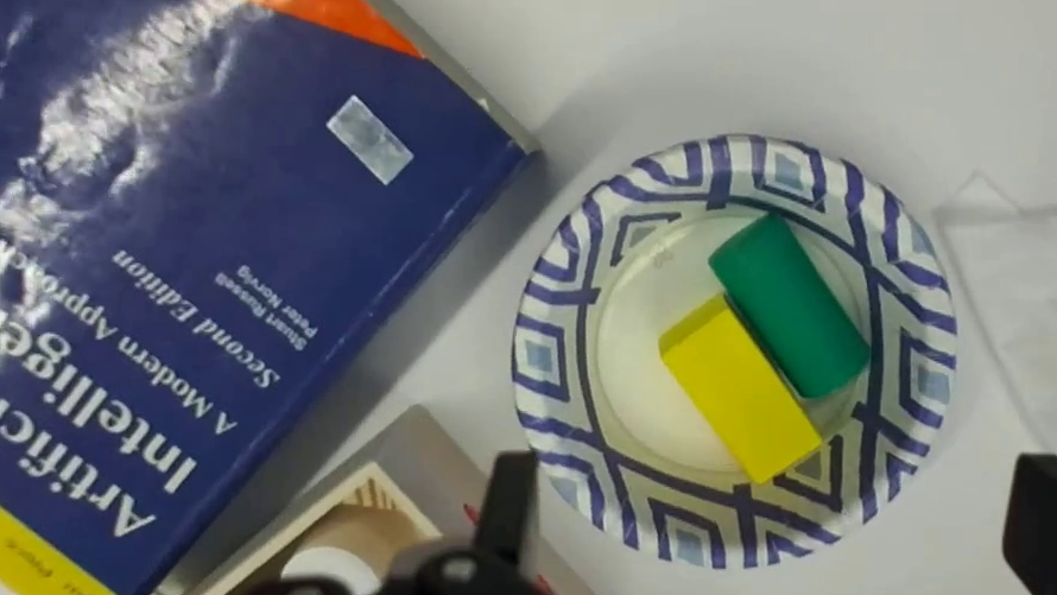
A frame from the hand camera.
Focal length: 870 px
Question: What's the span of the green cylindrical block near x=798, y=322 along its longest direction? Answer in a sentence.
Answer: The object referred to as the green cylindrical block near x=798, y=322 is roughly 65 millimetres long.

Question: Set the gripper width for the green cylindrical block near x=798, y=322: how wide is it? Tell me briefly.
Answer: The green cylindrical block near x=798, y=322 measures 30 millimetres across.

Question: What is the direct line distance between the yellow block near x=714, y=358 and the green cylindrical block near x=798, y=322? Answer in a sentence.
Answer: Measured in 3D, the distance from the yellow block near x=714, y=358 to the green cylindrical block near x=798, y=322 is 32 millimetres.

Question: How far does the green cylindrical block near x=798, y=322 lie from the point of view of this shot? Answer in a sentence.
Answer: The camera sees the green cylindrical block near x=798, y=322 at a depth of 302 millimetres.

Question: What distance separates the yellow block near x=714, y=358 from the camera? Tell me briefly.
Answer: The depth of the yellow block near x=714, y=358 is 305 millimetres.

